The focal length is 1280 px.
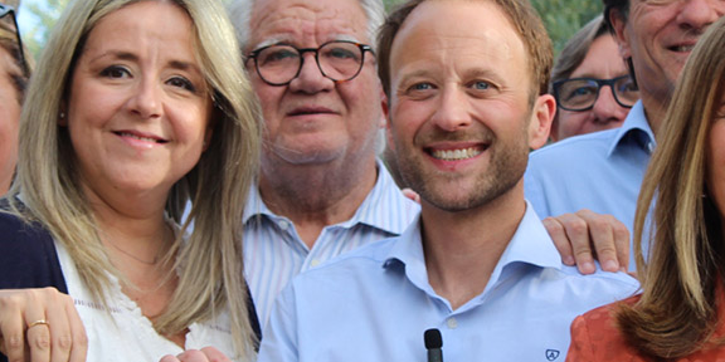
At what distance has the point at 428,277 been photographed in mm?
3752

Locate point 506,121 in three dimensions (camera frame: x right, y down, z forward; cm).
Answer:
(42, -17, 372)

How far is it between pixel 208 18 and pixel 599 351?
5.17ft

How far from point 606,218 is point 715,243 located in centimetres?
57

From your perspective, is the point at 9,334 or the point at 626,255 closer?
the point at 9,334

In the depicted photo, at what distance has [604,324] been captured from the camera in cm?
323

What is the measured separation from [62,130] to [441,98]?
115cm

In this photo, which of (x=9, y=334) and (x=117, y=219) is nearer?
(x=9, y=334)

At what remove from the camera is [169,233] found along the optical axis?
4.08 m

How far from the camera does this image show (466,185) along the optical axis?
12.0 ft

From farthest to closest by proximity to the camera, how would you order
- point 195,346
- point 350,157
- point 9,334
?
point 350,157 > point 195,346 > point 9,334

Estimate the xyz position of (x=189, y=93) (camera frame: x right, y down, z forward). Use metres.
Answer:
(-0.52, -0.26, 3.88)

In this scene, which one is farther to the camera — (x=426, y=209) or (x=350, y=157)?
(x=350, y=157)

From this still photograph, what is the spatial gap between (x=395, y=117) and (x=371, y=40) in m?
1.25

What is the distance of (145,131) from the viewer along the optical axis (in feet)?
12.3

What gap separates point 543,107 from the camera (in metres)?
3.99

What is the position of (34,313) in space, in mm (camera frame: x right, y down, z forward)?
(-748, 303, 2899)

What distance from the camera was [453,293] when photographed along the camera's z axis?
3688 millimetres

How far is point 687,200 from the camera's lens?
3.27 m

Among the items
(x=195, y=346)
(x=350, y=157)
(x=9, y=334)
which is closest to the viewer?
(x=9, y=334)

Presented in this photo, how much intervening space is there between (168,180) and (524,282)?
111 cm

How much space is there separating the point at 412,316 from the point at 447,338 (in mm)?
139

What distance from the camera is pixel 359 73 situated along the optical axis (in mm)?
4945
